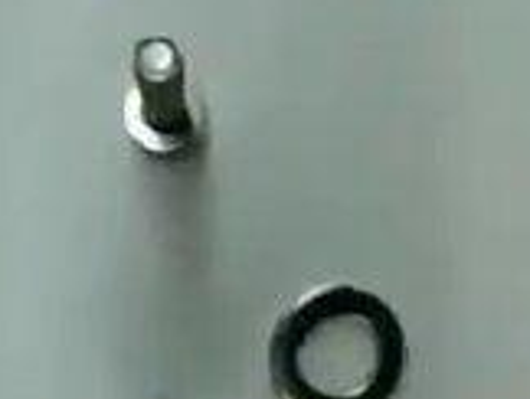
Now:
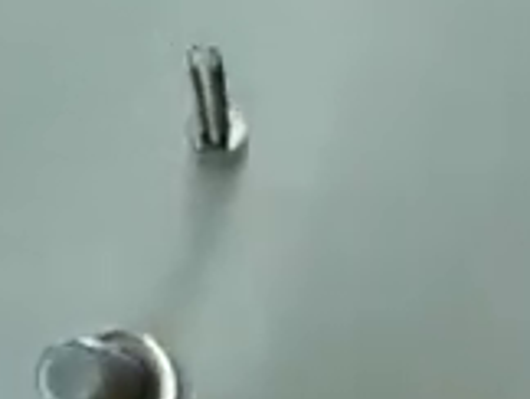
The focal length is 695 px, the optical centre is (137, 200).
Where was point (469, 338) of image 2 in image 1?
[514, 265]
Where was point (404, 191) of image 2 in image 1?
[401, 114]
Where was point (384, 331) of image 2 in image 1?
[423, 289]
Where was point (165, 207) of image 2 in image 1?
[122, 220]
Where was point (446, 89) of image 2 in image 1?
out of view
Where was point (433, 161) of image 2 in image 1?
[424, 67]
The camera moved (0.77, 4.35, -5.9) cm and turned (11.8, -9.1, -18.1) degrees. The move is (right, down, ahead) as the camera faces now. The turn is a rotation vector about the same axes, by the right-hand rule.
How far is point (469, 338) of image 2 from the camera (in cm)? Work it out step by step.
Match in image 1: (514, 265)
Lens distortion: too large to triangulate
Depth by eye ≈ 20.8 cm
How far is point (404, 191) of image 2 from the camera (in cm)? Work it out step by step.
Match in image 1: (401, 114)
Lens distortion: too large to triangulate
Depth by eye ≈ 22.8 cm
